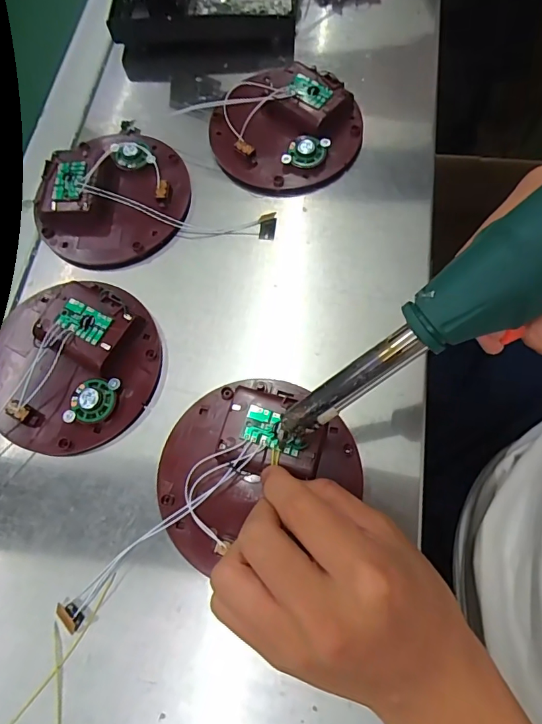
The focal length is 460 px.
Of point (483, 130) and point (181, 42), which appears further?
point (483, 130)

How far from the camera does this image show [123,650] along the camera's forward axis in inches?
10.17

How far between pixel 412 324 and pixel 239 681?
210mm

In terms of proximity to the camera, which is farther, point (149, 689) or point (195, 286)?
point (195, 286)

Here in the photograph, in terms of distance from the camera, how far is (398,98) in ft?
4.917

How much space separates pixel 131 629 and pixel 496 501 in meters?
0.259

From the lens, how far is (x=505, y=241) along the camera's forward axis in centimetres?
17.6

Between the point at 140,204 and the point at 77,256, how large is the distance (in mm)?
62

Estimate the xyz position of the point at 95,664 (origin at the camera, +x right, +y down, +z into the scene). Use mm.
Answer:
(-99, 170, 256)

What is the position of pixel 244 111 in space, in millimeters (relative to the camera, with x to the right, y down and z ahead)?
(-21, -197, 359)

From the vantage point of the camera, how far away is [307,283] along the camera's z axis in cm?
32.8

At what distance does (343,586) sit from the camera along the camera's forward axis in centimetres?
18.2

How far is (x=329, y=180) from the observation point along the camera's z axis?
0.361 meters

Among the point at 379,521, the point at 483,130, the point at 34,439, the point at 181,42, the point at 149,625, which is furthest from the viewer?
the point at 483,130

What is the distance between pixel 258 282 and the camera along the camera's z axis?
331mm

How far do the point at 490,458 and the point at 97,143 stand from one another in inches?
16.97

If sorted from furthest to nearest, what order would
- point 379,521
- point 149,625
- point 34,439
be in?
point 34,439, point 149,625, point 379,521

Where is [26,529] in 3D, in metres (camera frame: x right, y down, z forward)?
(-0.151, 0.103, 0.282)

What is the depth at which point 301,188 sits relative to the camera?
14.08 inches

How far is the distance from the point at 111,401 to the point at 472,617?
0.305 metres

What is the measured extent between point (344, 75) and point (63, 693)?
5.095 ft

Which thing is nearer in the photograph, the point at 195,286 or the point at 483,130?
the point at 195,286

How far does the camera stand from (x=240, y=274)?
1.098ft
